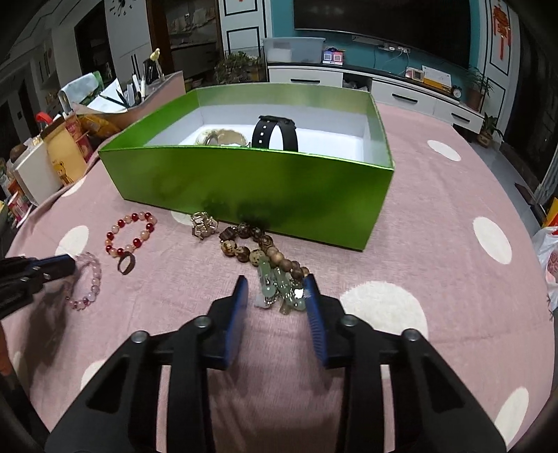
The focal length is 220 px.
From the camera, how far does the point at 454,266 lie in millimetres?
137

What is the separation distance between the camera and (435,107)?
48.73 inches

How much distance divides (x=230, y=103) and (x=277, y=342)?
33.0cm

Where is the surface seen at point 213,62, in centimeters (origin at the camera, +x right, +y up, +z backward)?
(-110.9, 292.5, -289.0)

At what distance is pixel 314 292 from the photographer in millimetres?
100

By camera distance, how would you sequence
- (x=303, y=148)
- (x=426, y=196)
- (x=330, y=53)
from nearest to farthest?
(x=426, y=196)
(x=303, y=148)
(x=330, y=53)

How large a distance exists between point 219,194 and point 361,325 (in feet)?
0.42

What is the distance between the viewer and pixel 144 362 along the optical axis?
52 mm

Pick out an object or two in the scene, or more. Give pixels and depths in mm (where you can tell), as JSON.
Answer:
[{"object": "translucent storage bin", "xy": [293, 48], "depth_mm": 1261}, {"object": "teal wall", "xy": [348, 48], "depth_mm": 1336}, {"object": "long white cabinet", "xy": [394, 93], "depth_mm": 1299}, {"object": "small clock", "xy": [456, 92]}, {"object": "red hanging ornament", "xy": [500, 24]}, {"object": "pink cloth", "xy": [435, 216], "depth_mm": 175}]

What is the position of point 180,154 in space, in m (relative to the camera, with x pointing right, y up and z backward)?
(-0.067, 0.051, -0.136)

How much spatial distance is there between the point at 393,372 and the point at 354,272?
0.09 metres

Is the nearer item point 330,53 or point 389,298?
point 389,298

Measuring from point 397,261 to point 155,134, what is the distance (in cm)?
31.9

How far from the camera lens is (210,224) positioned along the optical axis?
16.8cm

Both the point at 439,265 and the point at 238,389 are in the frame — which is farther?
the point at 439,265

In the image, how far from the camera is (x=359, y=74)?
127.9 centimetres

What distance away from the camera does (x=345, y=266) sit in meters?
0.15

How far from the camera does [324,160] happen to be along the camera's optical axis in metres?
0.11
